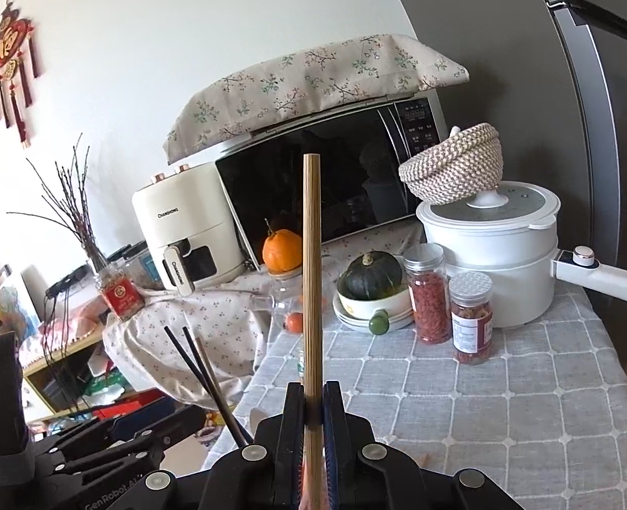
How far away from the viewer does the point at (421, 328) sit? No need to be exact.
Answer:
The distance from the camera to the point at (421, 328) comes out to 44 centimeters.
Between the point at (134, 183) and the point at (296, 340), which is at greater depth?
Answer:
In terms of distance to the camera, between the point at (134, 183) and the point at (296, 340) the larger belongs to the point at (134, 183).
How far does the camera sit from the point at (341, 95)? No need to be exact.
Answer:
From the lens, the point at (341, 95) is about 53 centimeters away.
More than 80 centimeters between the camera and the point at (563, 256)? Yes or no?
Answer:
no
Tell me the distance between the camera and the point at (240, 298). No need to be exact.
Answer:
The point at (240, 298) is at a depth of 67 centimeters.
Give the depth of the point at (210, 498) relative to the camera. No need to be exact.
Answer:
The point at (210, 498) lies at roughly 5 centimeters from the camera.
